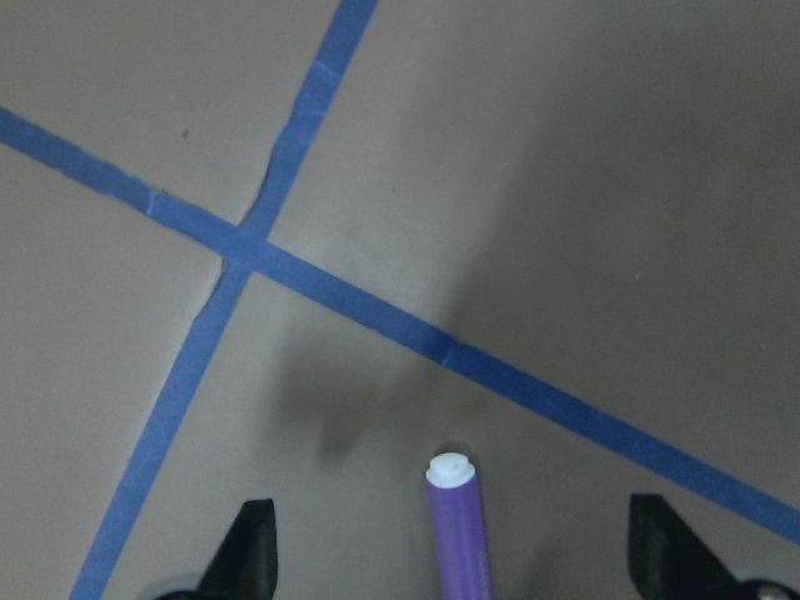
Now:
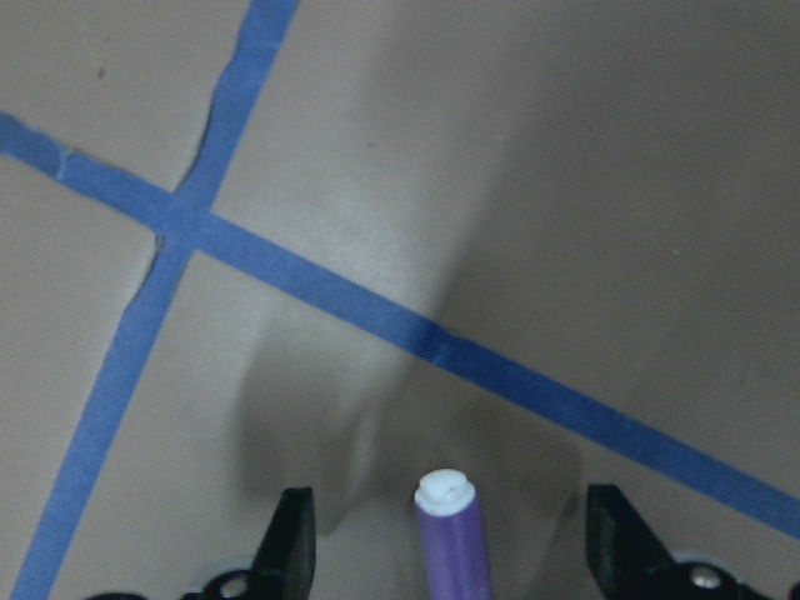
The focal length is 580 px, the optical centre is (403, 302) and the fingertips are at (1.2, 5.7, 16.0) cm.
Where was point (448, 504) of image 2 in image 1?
[453, 479]
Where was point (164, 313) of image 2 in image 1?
[226, 321]
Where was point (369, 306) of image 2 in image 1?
[390, 318]
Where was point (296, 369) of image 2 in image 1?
[331, 368]
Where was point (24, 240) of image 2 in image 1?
[117, 262]
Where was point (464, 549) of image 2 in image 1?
[465, 516]
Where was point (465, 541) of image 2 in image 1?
[466, 510]
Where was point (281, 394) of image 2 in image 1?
[318, 388]
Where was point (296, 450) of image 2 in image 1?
[329, 434]
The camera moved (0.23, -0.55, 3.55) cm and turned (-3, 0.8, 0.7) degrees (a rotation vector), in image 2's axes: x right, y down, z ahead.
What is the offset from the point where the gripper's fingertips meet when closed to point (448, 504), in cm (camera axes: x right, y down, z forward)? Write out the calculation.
Same point in image 1: (453, 479)
Lens distortion: small
With the camera's turn undone = (453, 479) rotated by (3, -0.8, -0.7) degrees = (446, 446)
Shift in y = 446 - 504 = -58 px
Pixels from centre = 446 - 302 = 144 px
Depth = (focal length × move down - pixels from centre × move ahead) / shift = (580 × (-0.55) - 144 × 3.55) / (-58) = (-319 - 511.2) / (-58) = -830.2 / (-58) = 14.3 cm
Right of the camera = (x - centre x) × depth / focal length = (448 - 403) × 14.3 / 580 = 1.1 cm
Down from the camera = (y - centre y) × depth / focal length = (504 - 302) × 14.3 / 580 = 5.0 cm
Offset = (right, down, depth) - fingertips = (1.1, 5.0, 14.3) - (1.2, 5.7, 16.0) = (-0.1, -0.7, -1.7) cm
Is that point where the fingertips would close? yes
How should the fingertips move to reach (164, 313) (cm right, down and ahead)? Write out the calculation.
Same point in image 1: (226, 321)
Lens distortion: small
With the camera's turn undone = (226, 321) rotated by (3, -0.8, -0.7) degrees = (217, 293)
Shift in x = 217 - 164 = 53 px
Pixels from centre = 217 - 403 = -186 px
Depth = (focal length × move right - pixels from centre × move ahead) / shift = (580 × 0.23 - (-186) × 3.55) / 53 = (133.4 - (-660.3)) / 53 = 793.7 / 53 = 15.0 cm
Right of the camera = (x - centre x) × depth / focal length = (164 - 403) × 15.0 / 580 = -6.2 cm
Down from the camera = (y - centre y) × depth / focal length = (313 - 302) × 15.0 / 580 = 0.3 cm
Offset = (right, down, depth) - fingertips = (-6.2, 0.3, 15.0) - (1.2, 5.7, 16.0) = (-7.4, -5.4, -1.0) cm
Is that point where the fingertips would close? no
